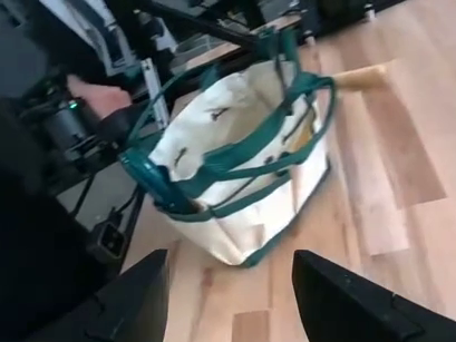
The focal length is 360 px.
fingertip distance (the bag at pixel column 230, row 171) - 21.1 cm
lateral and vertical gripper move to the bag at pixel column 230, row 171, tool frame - 1.3 cm to the right / 3.0 cm down
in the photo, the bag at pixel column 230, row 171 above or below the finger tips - above
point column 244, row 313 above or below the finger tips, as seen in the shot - below
